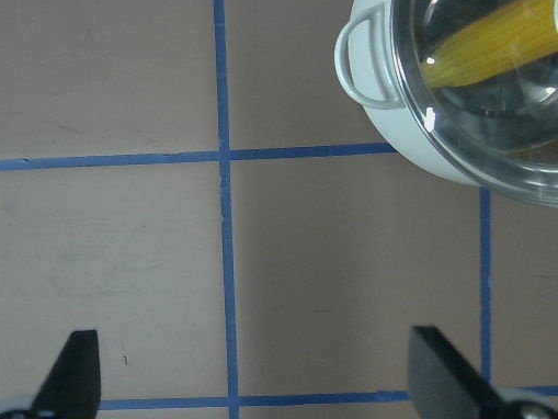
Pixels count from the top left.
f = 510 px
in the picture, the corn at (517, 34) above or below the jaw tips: above
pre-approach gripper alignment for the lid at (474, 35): right: 0.186 metres, up: 0.125 metres
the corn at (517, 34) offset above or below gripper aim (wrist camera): up: 0.125 metres
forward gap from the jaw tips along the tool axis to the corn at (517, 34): 0.225 metres
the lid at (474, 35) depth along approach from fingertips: 0.234 metres
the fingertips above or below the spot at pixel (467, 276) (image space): below
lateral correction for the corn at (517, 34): right
